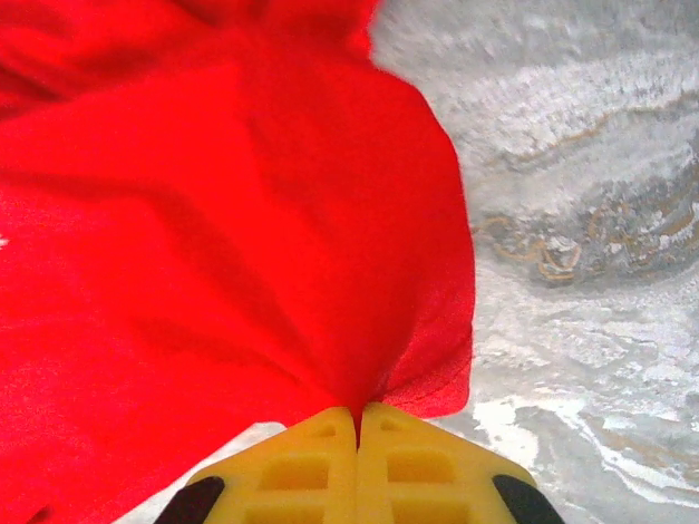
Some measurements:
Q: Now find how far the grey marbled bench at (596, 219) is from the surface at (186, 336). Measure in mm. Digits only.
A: 214
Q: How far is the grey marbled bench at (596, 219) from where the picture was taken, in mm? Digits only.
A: 193
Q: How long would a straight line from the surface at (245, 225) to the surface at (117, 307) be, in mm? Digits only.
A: 93
